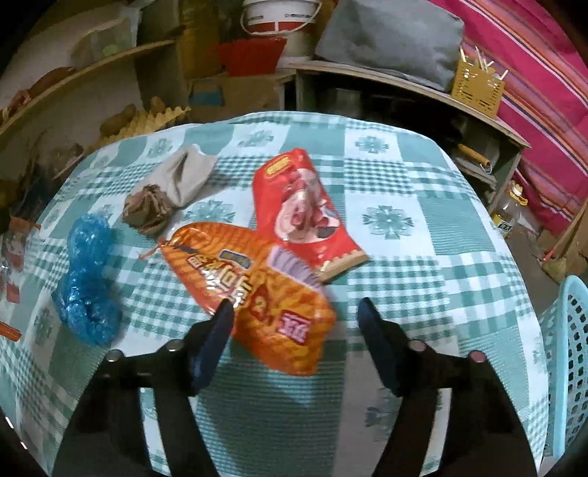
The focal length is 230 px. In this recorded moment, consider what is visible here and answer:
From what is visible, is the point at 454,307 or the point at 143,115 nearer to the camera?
the point at 454,307

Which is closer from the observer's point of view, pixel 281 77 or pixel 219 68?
pixel 281 77

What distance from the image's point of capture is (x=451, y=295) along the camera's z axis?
0.136 meters

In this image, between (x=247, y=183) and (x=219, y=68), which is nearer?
(x=247, y=183)

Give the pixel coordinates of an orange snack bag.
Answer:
[257,294]

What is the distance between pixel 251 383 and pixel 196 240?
105 mm

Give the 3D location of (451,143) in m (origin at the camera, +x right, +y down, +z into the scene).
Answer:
(0.463, -0.289, 0.508)

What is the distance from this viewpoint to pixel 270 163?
0.161 metres

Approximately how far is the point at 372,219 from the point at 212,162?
0.153 meters

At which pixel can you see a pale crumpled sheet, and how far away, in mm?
[184,176], 201 mm

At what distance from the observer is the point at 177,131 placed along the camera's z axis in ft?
0.982

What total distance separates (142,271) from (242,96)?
57.2 centimetres

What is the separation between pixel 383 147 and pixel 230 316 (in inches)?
11.26

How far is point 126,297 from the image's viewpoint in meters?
0.135

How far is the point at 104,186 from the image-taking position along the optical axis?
0.235 meters

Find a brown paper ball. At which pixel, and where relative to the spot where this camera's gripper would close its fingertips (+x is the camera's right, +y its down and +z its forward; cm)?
[147,209], offset (-12.6, -6.3, 3.3)

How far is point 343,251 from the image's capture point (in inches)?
6.11

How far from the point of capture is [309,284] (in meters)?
0.104

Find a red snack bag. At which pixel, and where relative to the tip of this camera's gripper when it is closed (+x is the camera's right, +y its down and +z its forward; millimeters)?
(305, 209), offset (6, -57, 20)

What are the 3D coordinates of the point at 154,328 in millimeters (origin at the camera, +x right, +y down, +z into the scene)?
(-94, 59, 123)

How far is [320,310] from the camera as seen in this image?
9.7 centimetres

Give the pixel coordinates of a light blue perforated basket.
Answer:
[566,349]
